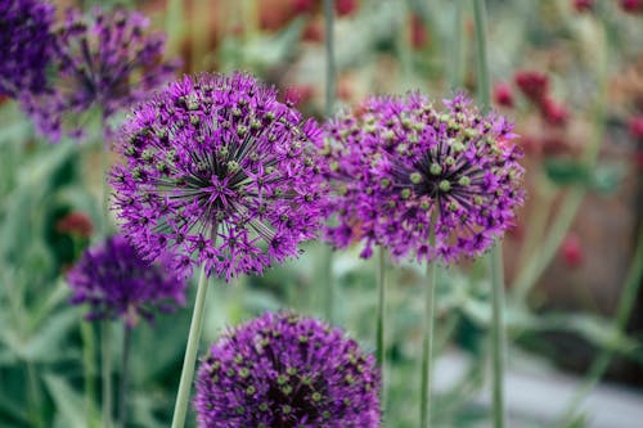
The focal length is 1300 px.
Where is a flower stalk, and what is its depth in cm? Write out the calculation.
Position in the image: (427, 346)
Opposite edges: (423, 427), (432, 261)
Apparent size = sqrt((432 - 423)**2 + (427 - 261)**2) = 166 px
Actual size ~ 6.8 cm
Depth = focal length * actual size / apparent size = 1300 * 6.8 / 166 = 53.3 cm
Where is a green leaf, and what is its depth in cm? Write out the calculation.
Position in the image: (584, 175)
Opposite edges: (544, 167), (621, 179)
Apparent size = sqrt((621 - 544)**2 + (179 - 167)**2) = 78 px
Actual size ~ 5.1 cm
Depth = focal length * actual size / apparent size = 1300 * 5.1 / 78 = 85.0 cm
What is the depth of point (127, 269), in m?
0.590
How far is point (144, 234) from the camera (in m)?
0.495
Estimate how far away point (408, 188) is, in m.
0.521
